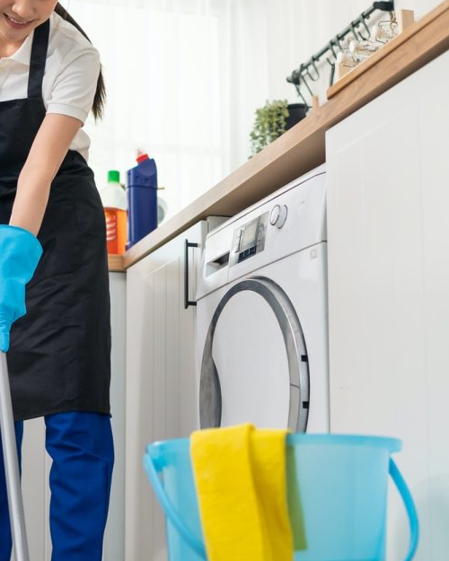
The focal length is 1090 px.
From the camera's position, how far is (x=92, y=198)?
2.08 m

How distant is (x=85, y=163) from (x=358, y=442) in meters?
1.07

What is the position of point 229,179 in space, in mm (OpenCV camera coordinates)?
(10, -196, 2114)

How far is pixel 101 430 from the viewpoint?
1.98 meters

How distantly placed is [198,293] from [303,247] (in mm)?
536

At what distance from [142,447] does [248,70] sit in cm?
182

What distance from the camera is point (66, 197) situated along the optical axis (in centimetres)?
205

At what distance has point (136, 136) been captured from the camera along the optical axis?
148 inches

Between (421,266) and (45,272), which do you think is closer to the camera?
(421,266)

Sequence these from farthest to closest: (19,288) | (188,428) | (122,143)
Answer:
1. (122,143)
2. (188,428)
3. (19,288)

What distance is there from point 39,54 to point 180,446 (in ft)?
3.38

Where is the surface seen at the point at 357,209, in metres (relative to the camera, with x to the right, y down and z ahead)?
(0.19, -0.10, 1.60)

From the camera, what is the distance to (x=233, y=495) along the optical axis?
3.76ft

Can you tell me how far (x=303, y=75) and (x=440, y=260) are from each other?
2.12 metres

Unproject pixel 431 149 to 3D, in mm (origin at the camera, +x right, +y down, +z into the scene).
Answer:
(268, -170, 1419)

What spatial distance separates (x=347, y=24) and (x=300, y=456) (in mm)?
2151

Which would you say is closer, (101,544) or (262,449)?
(262,449)

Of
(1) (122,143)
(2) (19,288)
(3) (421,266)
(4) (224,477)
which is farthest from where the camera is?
(1) (122,143)

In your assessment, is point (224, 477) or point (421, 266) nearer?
point (224, 477)

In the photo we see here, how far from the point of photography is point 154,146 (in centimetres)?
377

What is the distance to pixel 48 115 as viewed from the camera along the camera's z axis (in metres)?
1.96

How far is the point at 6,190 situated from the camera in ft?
6.79

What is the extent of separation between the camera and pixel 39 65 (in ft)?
6.64
